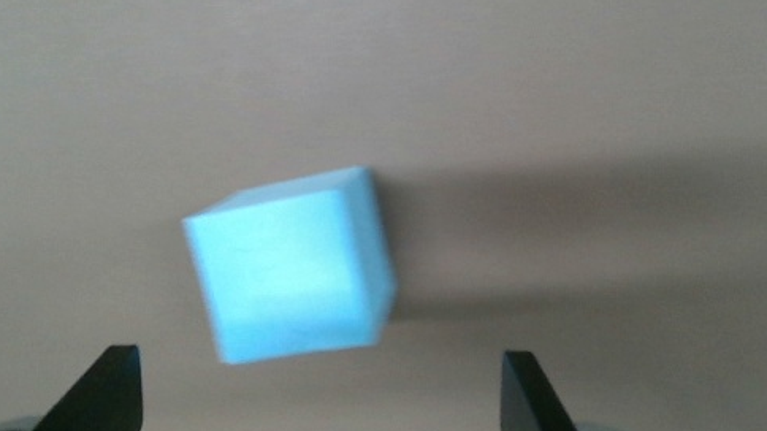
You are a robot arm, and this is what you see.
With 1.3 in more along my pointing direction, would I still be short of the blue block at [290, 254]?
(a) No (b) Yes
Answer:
b
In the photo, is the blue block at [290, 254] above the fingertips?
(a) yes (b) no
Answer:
a
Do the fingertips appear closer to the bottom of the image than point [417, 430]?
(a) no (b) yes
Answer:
a
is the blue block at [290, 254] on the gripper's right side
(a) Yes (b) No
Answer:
b
